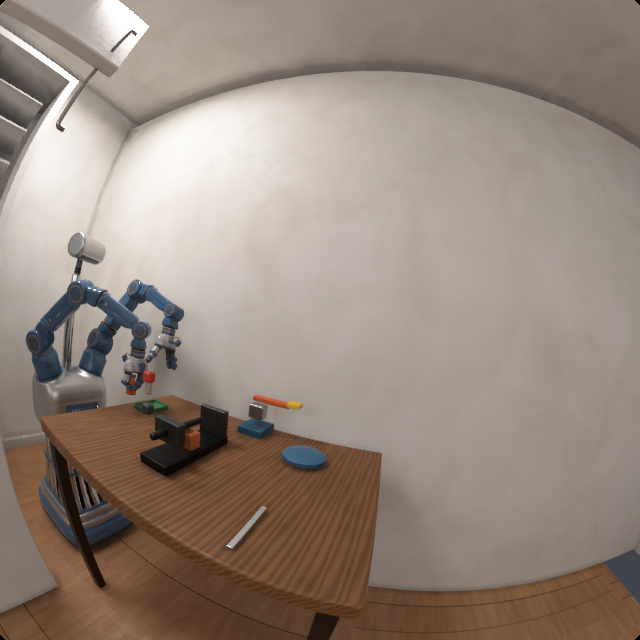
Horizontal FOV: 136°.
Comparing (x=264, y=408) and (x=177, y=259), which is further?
(x=177, y=259)

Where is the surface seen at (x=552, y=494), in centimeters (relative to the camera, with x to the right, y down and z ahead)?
(108.3, 81.2, 73.3)

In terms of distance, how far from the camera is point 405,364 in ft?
3.200

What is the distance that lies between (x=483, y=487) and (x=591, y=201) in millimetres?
1489

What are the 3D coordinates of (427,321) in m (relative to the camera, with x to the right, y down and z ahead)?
(0.406, 0.006, 0.969)

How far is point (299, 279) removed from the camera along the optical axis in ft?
3.621

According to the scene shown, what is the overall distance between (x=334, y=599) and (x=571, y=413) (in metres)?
1.188

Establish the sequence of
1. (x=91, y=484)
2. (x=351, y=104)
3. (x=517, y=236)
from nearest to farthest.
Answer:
(x=91, y=484)
(x=517, y=236)
(x=351, y=104)

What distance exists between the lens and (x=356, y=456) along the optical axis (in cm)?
86.1

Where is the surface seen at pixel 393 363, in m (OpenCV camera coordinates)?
(0.277, 0.164, 0.987)

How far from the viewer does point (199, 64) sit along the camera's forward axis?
1.144 meters

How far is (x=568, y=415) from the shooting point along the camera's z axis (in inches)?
30.27

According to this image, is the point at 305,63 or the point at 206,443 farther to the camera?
the point at 305,63

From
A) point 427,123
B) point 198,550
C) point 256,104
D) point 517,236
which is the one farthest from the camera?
point 256,104

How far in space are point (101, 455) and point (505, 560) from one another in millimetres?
1749

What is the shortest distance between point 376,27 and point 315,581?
2.145m

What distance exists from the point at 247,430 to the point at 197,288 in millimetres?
727

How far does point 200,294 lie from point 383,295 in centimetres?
84.8

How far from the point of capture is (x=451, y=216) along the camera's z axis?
973 millimetres

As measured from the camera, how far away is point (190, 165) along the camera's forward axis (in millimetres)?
1346

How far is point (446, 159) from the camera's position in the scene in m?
0.992

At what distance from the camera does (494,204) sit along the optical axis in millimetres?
928

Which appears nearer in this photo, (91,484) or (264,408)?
(91,484)
